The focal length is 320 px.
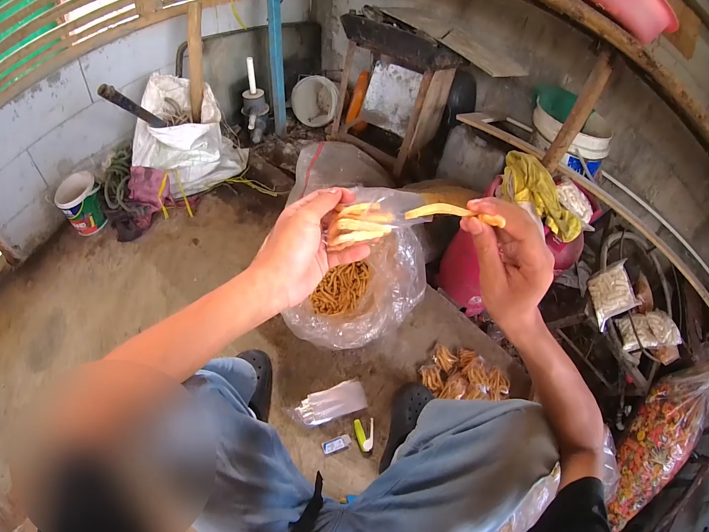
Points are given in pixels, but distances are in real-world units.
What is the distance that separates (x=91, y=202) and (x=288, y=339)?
0.85 meters

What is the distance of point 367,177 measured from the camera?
1.02m

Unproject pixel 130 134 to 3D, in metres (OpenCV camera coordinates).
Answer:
(-0.899, -0.552, 0.962)

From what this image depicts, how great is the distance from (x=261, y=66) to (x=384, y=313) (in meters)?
1.25

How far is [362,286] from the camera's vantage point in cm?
84.0

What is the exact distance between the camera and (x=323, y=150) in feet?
3.35

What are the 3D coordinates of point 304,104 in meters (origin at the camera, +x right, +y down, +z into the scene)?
(-0.224, -0.796, 1.386)

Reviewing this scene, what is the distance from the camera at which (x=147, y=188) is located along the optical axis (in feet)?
2.82

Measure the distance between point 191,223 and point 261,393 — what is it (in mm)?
644

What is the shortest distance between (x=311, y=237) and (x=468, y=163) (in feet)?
3.39

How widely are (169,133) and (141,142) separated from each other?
0.549ft

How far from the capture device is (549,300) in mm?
1073

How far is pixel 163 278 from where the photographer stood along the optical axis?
0.85 m

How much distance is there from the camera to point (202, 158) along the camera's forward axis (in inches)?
37.46

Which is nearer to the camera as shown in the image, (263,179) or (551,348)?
(551,348)

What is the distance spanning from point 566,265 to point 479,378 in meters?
0.42

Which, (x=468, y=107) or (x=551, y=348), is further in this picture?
(x=468, y=107)

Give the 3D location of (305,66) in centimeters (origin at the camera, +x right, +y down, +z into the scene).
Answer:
(-22.5, -108.1, 144.3)

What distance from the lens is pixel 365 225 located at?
0.29 meters

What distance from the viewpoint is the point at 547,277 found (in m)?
0.23
